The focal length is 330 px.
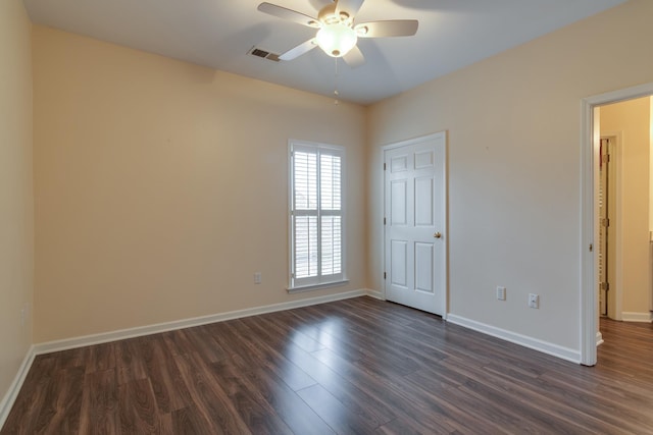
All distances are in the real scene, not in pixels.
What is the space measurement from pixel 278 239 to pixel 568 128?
123 inches

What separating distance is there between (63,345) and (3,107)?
2.06 m

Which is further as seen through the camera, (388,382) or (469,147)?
(469,147)

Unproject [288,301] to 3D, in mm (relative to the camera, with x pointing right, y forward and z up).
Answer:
(-487, 4191, -1064)

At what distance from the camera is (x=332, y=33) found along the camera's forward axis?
2.20 m

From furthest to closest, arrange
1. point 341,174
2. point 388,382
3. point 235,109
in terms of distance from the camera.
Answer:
point 341,174 > point 235,109 > point 388,382

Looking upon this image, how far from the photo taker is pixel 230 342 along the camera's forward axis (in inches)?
122

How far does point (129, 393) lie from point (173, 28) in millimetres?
2890

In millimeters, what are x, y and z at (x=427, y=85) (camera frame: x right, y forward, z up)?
(1204, 3947, 1589)

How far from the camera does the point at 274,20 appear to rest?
271 centimetres

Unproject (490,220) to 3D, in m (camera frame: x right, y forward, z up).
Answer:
(1.66, 3.33, -0.03)

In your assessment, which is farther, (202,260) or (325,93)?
(325,93)

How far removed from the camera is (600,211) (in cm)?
380

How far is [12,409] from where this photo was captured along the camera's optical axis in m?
2.05

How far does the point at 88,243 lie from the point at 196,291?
111 centimetres

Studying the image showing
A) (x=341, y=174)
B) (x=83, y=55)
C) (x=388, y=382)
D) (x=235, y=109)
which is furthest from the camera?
(x=341, y=174)

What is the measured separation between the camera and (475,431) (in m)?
1.83

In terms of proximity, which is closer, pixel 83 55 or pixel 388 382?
pixel 388 382

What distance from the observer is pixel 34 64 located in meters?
2.81

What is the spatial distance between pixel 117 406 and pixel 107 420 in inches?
5.1

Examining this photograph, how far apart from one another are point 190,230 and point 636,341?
449 centimetres

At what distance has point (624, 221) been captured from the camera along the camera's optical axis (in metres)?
3.73

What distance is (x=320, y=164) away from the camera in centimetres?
444
